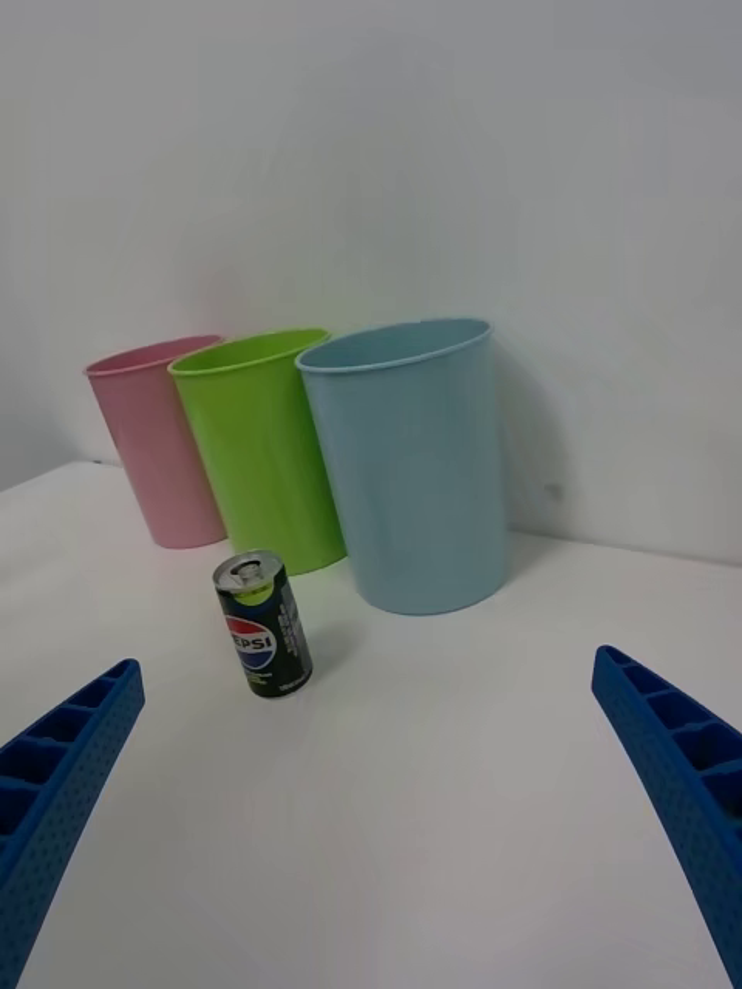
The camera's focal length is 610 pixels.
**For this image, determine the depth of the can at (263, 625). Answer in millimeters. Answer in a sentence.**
The estimated depth of the can at (263, 625) from the camera is 434 millimeters.

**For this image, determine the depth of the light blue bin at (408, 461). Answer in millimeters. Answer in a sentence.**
The estimated depth of the light blue bin at (408, 461) from the camera is 470 millimeters.

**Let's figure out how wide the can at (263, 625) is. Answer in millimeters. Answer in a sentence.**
The physical width of the can at (263, 625) comes out to 50 millimeters.

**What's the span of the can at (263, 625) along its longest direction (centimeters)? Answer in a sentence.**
Taking its longest dimension, the can at (263, 625) measures about 11.4 centimeters.

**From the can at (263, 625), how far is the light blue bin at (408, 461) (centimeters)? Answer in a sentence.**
Measured in 3D, the distance from the can at (263, 625) to the light blue bin at (408, 461) is 16.3 centimeters.

